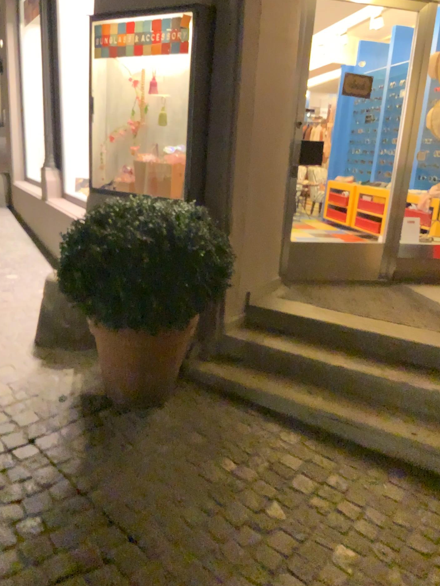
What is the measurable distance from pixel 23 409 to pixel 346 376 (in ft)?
5.36

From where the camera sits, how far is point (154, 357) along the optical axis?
238 centimetres

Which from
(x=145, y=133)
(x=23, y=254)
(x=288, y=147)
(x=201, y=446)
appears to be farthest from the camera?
(x=23, y=254)

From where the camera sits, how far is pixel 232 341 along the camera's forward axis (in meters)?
2.99

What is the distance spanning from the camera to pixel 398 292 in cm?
373

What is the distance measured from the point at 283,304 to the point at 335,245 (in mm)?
1028

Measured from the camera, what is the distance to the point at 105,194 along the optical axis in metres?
2.99

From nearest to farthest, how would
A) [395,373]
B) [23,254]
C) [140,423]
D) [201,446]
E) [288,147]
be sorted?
[201,446] → [140,423] → [395,373] → [288,147] → [23,254]

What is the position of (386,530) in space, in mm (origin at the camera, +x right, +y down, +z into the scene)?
(618, 884, 1877)

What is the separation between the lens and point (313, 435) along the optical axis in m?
2.44

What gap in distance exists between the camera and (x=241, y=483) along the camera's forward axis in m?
2.03

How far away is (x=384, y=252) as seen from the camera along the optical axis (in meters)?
4.00

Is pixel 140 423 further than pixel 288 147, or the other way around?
pixel 288 147

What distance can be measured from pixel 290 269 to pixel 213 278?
5.45 feet

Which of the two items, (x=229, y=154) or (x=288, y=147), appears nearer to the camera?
(x=229, y=154)

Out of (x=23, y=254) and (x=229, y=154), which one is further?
(x=23, y=254)

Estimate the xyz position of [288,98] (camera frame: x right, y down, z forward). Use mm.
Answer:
(409, -1170, 2996)

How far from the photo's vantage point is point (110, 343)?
2368 mm

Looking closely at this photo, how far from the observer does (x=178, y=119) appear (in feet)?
9.06

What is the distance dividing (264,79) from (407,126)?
5.04 feet

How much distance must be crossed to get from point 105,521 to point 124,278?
2.99ft

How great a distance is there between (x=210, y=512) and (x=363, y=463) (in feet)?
2.60

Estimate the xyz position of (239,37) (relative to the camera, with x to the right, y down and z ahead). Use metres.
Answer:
(0.10, -1.30, 2.53)
